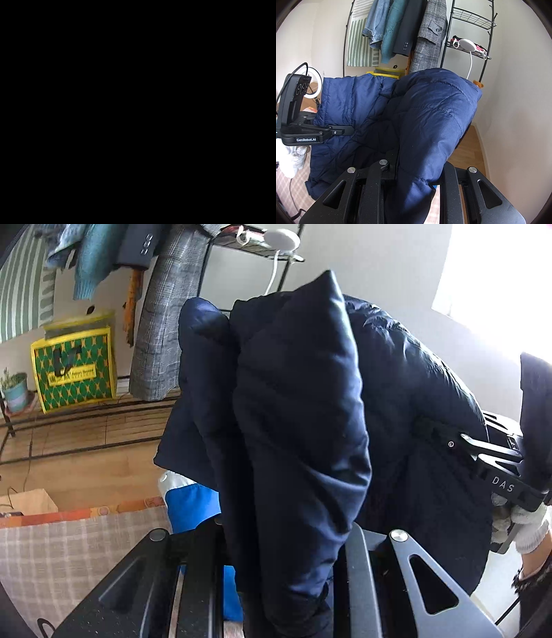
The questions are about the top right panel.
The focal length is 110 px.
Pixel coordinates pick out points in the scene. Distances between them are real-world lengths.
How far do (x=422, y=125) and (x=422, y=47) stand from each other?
556 millimetres

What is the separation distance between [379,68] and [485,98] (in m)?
1.256

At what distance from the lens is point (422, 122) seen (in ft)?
0.318

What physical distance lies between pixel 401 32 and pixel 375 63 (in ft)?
1.586

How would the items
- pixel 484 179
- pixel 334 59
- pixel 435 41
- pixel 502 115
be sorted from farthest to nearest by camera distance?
pixel 334 59, pixel 502 115, pixel 435 41, pixel 484 179

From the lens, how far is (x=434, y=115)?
9.8 centimetres

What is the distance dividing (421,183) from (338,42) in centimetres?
179.6

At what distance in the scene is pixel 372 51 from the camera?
78.7 cm

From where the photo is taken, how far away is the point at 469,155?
33.76 inches

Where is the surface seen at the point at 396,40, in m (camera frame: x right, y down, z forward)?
(-0.089, -0.407, 0.482)

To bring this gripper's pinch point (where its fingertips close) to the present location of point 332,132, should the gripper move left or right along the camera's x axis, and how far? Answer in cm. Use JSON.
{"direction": "left", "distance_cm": 14.0}

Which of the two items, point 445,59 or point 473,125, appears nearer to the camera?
point 445,59

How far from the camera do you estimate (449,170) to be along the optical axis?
0.068 metres

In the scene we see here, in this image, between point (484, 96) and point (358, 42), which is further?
point (484, 96)

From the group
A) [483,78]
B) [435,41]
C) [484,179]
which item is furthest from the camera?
[483,78]

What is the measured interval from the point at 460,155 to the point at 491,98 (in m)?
0.768

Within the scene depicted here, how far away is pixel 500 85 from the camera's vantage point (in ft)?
2.620

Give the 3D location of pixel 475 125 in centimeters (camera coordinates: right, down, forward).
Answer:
(86.9, 15.6, 126.2)

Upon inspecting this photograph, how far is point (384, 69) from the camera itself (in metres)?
0.884

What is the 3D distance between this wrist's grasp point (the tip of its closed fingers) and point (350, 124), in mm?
130

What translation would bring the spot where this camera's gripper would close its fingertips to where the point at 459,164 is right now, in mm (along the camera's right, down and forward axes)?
(405, 402, 633)

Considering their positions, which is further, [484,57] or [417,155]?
[484,57]

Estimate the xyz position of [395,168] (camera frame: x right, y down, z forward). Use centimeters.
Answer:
(-1.4, 4.3, 7.5)

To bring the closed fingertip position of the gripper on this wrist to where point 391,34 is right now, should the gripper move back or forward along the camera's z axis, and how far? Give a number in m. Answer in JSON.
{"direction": "forward", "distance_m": 0.369}

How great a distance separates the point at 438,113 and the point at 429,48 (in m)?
0.574

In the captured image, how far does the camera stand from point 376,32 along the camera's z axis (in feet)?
1.584

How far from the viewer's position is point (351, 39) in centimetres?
74.6
